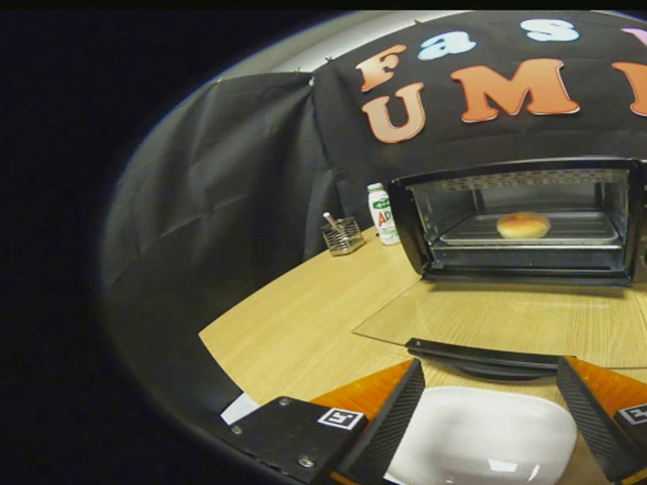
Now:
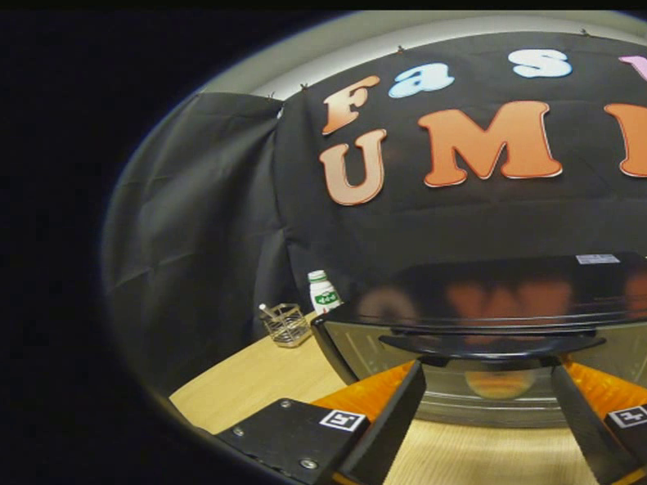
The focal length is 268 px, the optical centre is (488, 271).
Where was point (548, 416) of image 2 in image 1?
[552, 264]
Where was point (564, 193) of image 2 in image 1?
[584, 126]
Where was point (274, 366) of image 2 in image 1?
[325, 274]
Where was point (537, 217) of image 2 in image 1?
[561, 146]
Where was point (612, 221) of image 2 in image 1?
[627, 152]
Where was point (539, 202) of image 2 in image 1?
[562, 134]
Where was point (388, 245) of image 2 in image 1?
[431, 175]
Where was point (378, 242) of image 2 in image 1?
[421, 173]
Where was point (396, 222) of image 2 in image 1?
[437, 155]
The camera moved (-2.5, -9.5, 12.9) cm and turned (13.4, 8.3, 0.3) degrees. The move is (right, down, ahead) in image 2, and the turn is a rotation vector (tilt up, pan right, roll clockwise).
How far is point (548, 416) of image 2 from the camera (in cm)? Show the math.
In image 1: (552, 264)
Lens distortion: too large to triangulate
Depth by eye ≈ 22.9 cm
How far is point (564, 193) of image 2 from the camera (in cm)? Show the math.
In image 1: (584, 126)
Lens distortion: too large to triangulate
Depth by eye ≈ 70.5 cm
